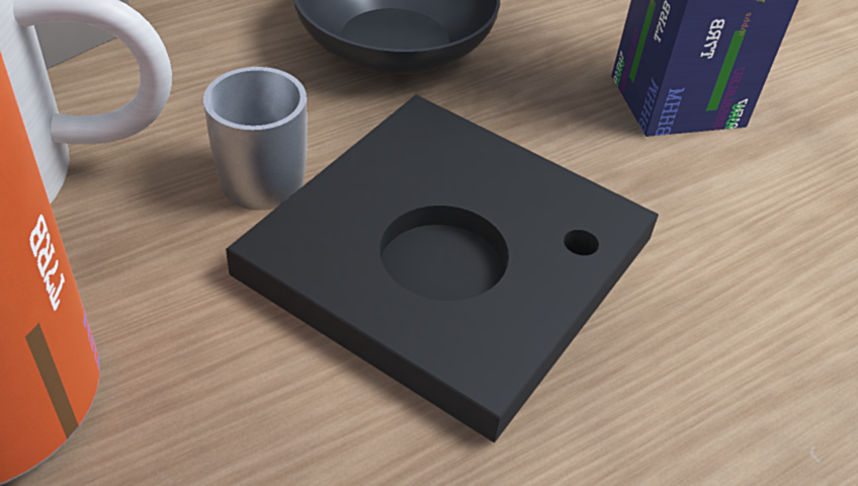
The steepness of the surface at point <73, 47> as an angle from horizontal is 90°.
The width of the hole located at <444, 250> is 4.1 centimeters.
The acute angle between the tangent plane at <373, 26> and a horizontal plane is 0°.
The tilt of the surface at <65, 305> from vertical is 0°.
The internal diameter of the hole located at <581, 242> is 1.2 centimeters.
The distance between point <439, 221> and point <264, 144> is 6.4 centimeters.
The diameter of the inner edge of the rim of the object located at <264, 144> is 2.9 centimeters.
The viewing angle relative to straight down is 43°.
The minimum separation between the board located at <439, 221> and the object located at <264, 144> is 0.5 centimeters.
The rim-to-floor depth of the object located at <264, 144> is 3.0 centimeters.
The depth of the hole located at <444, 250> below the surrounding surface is 0.9 centimeters.
